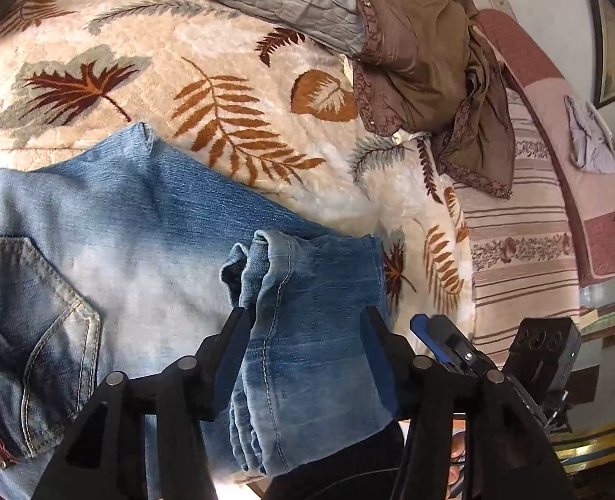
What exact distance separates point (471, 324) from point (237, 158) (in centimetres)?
51.2

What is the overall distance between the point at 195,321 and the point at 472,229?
556 mm

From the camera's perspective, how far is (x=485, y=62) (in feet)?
1.03

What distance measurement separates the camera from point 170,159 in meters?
0.14

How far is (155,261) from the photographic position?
0.13 metres

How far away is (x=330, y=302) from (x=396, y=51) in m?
0.35

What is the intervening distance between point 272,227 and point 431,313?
286mm

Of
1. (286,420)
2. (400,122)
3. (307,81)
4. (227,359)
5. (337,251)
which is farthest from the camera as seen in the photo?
(400,122)

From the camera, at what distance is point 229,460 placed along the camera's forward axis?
13.1 cm

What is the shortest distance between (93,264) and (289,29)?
0.42 m

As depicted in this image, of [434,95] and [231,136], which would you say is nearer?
[231,136]

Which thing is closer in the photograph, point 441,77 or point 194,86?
point 194,86

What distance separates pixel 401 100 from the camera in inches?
14.72

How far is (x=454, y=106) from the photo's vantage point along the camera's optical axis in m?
0.37

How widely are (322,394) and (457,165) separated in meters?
0.54

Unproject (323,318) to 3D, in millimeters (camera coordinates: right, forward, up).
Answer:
(12, 180, -49)

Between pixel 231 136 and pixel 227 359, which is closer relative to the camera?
pixel 227 359

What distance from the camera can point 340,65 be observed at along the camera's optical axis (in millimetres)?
382

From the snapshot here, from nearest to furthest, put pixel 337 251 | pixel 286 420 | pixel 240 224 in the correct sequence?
pixel 286 420 → pixel 240 224 → pixel 337 251

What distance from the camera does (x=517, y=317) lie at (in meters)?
0.40

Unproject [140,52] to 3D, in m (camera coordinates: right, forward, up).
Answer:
(-0.168, 0.163, 0.198)

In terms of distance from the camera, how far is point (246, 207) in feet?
0.57

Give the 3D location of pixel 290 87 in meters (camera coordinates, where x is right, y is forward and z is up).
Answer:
(-0.021, 0.287, 0.208)
